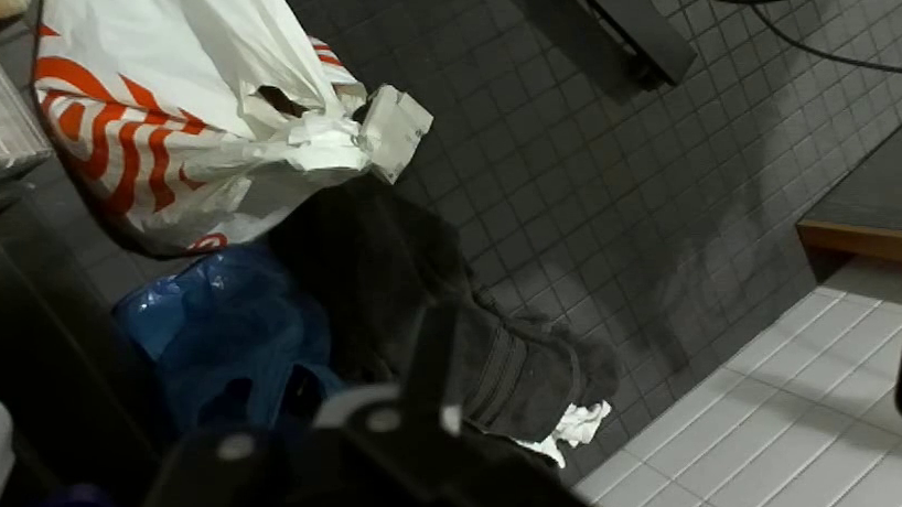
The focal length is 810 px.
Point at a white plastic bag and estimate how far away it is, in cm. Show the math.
Position in the image: (172, 33)
Edge pixels: (108, 213), (285, 2)
Size in pixels = √((285 - 108)² + (213 - 2)²) = 275 px
Real size ≈ 29.5 cm
Distance = focal length · real size / size in pixels = 810 · 29.5 / 275 = 86.9 cm
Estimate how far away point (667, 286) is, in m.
1.413
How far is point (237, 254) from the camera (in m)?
1.009
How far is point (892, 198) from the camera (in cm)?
151.9
